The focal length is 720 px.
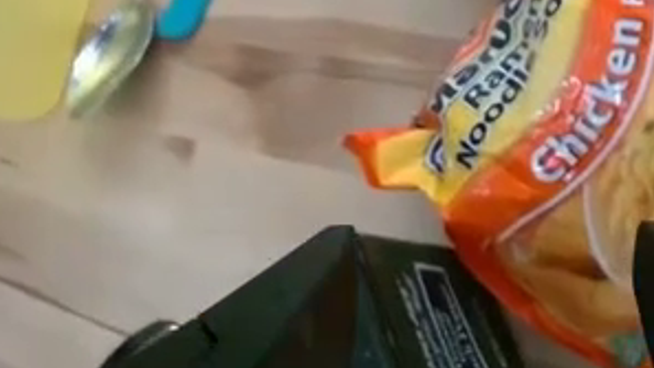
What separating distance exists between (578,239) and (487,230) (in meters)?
0.025

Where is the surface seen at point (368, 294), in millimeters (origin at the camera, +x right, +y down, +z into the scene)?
(11, 26, 175)

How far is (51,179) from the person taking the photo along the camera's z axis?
1.240 feet

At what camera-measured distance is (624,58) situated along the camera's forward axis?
0.165 metres

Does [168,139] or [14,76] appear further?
[14,76]

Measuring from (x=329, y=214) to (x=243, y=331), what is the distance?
0.690 ft

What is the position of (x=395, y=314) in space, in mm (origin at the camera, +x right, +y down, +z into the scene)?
(18, 32, 179)

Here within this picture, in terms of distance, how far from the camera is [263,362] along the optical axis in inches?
2.71

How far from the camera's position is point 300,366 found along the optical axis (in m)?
0.078

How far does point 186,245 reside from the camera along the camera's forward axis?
323mm

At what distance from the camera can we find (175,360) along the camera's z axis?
71mm

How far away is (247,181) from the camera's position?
0.310 metres

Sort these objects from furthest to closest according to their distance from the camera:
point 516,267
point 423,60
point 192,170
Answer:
point 192,170
point 423,60
point 516,267

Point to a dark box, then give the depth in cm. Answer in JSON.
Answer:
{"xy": [437, 349], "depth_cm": 18.6}

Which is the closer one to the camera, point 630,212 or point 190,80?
point 630,212

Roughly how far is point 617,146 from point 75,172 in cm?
27.6

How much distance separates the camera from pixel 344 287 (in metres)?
0.098

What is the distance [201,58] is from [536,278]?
199mm
